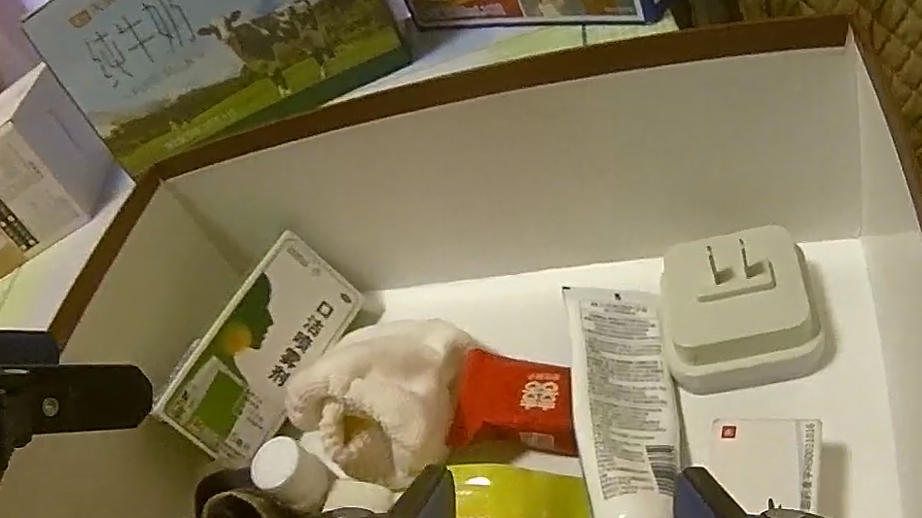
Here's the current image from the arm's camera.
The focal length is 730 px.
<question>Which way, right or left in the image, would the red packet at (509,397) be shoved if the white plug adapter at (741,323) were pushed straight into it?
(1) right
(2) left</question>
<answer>2</answer>
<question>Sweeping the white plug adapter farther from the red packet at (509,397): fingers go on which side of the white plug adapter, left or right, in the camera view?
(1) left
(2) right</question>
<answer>1</answer>
